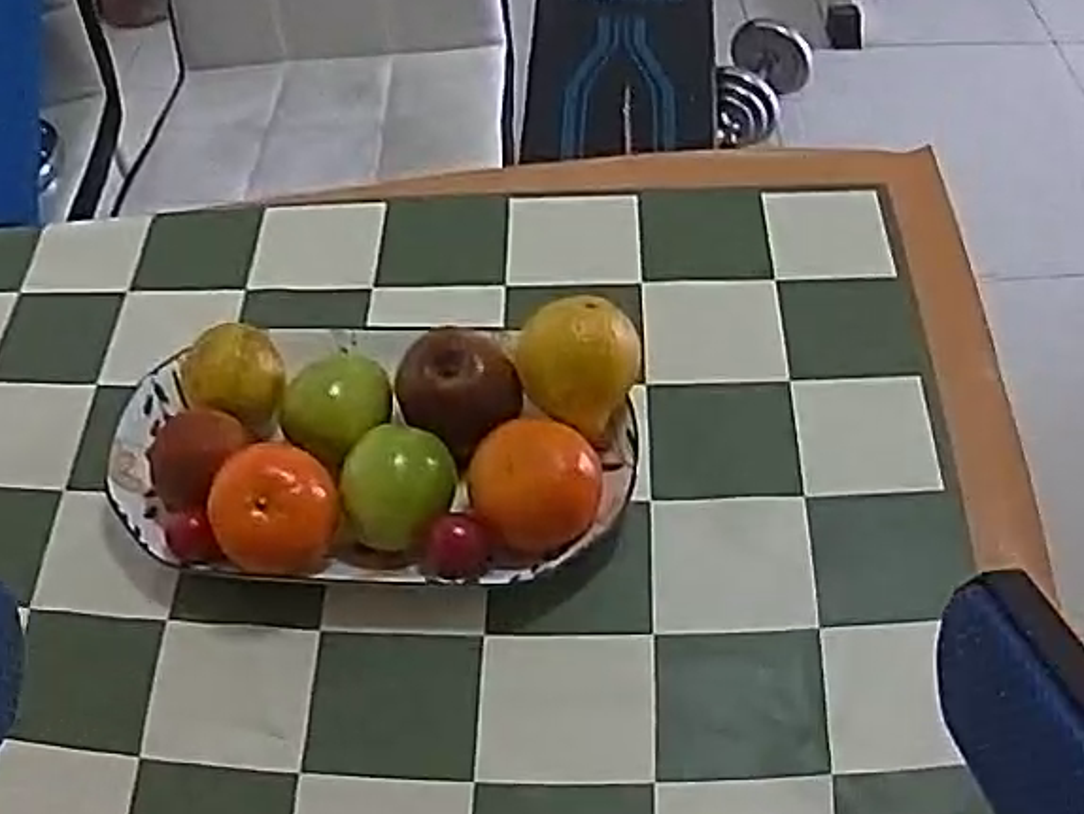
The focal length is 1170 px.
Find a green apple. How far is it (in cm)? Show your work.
Location: (393, 482)
Opposite edges: (355, 532), (434, 435)
Apparent size = √((434 − 355)² + (532 − 435)²) = 125 px
Real size ≈ 6.1 cm
Depth = focal length × real size ÷ apparent size = 1170 × 6.1 ÷ 125 = 57.1 cm
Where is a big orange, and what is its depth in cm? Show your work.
Location: (531, 473)
Opposite edges: (495, 432), (579, 536)
Apparent size = √((579 − 495)² + (536 − 432)²) = 134 px
Real size ≈ 6.4 cm
Depth = focal length × real size ÷ apparent size = 1170 × 6.4 ÷ 134 = 55.9 cm
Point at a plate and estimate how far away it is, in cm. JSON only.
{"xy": [153, 397], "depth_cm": 64.0}
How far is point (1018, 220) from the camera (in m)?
1.713
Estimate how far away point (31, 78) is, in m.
1.219
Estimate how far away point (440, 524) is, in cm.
54.2
